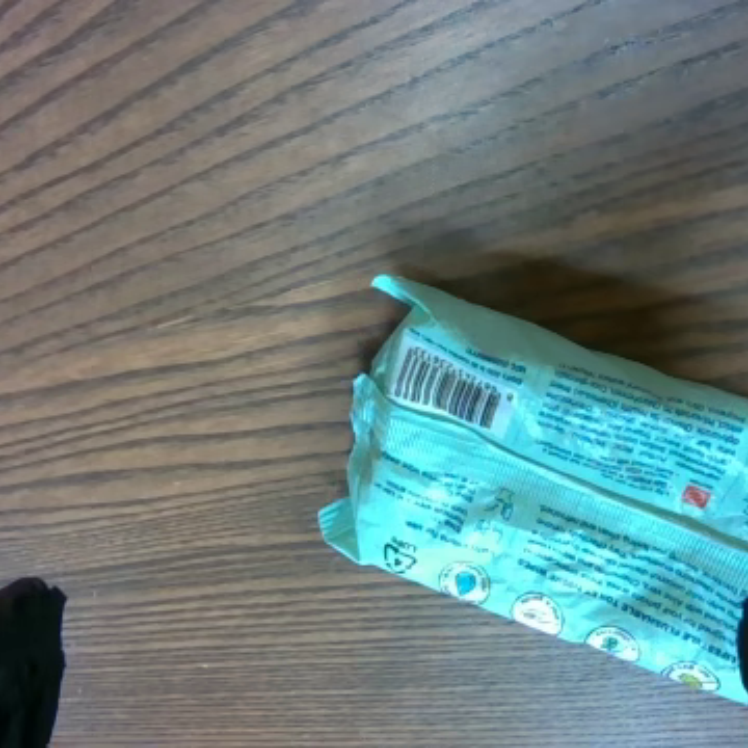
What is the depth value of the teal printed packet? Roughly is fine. 145 millimetres
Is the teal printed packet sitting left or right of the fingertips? right
